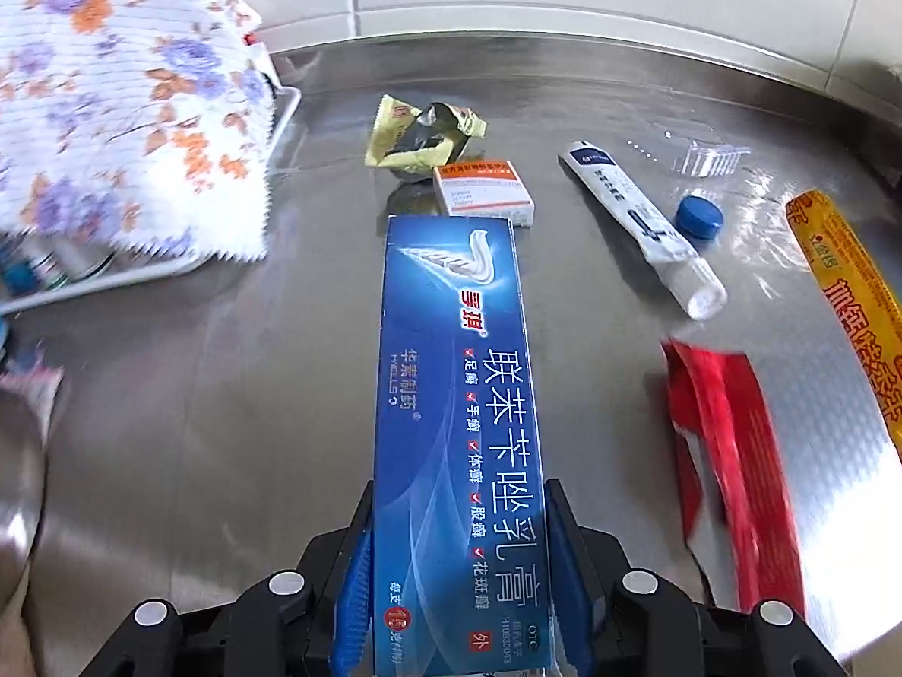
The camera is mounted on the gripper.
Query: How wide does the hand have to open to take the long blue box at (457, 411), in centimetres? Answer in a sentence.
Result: The long blue box at (457, 411) is roughly 3.8 centimetres across.
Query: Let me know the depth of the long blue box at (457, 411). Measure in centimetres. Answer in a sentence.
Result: The depth of the long blue box at (457, 411) is 10.9 centimetres.
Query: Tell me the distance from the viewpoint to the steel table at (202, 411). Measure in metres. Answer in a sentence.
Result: Seen from the camera, the steel table at (202, 411) lies at a depth of 0.194 metres.
